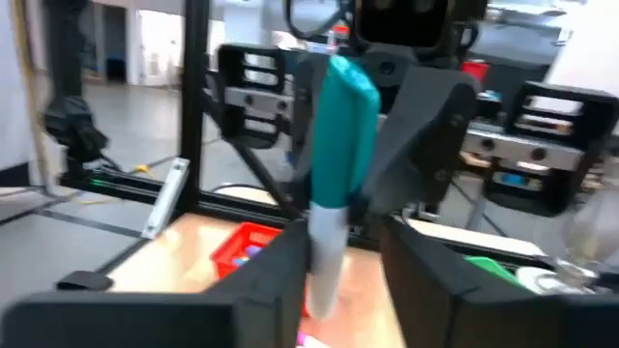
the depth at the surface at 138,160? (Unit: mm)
Somewhere near 2952 millimetres.
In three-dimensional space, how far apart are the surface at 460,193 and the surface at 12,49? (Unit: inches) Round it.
approx 149 inches
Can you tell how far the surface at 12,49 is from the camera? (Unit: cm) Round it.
Close to 164 centimetres.
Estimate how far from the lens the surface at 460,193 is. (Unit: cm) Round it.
That's 342 centimetres.
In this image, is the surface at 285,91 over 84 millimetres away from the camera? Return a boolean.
True
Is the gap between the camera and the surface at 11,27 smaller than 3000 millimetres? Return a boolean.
True
